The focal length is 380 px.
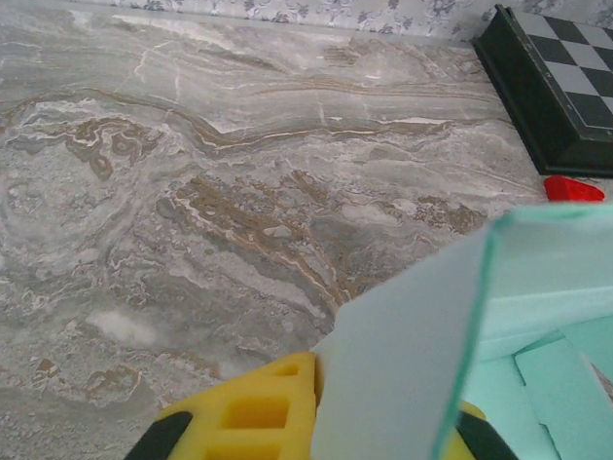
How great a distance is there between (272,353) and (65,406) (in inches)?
3.66

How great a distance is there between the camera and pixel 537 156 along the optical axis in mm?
320

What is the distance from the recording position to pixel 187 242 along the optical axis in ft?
0.708

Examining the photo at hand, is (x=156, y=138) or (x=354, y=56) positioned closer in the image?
(x=156, y=138)

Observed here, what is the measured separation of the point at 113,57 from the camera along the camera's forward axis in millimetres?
277

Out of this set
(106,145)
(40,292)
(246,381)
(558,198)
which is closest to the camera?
(246,381)

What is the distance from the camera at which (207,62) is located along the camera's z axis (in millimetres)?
296

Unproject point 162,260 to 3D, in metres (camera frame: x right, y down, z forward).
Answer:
(-0.078, 0.017, 0.207)

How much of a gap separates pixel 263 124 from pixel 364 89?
10.2 centimetres

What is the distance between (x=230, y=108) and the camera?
27.6 centimetres

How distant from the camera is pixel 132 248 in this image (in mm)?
207

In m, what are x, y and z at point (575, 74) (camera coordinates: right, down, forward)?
(0.243, -0.140, 0.336)

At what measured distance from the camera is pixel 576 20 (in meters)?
0.431

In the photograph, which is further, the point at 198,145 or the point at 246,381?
the point at 198,145

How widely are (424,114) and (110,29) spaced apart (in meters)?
0.258

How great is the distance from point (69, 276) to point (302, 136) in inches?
6.69

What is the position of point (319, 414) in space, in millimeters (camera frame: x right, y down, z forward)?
(2, 31, 63)

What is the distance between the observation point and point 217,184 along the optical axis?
24.0cm

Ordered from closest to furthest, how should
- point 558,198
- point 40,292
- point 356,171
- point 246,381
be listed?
point 246,381 < point 40,292 < point 356,171 < point 558,198

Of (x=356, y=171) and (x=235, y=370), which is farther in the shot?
(x=356, y=171)

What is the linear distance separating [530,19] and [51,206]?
44.6cm

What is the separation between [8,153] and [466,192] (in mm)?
300

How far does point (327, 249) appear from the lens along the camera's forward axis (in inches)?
9.20
